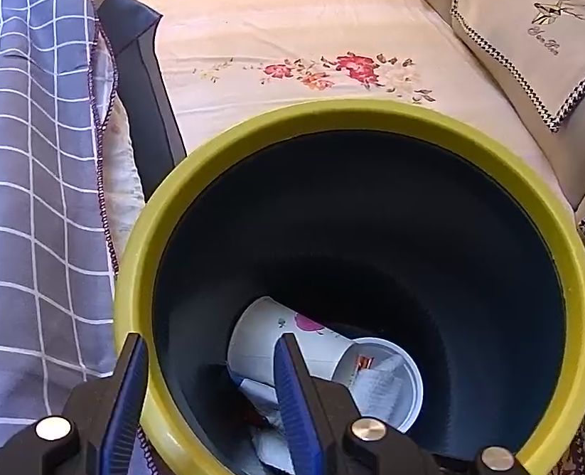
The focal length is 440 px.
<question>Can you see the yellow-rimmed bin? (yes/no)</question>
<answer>Yes</answer>
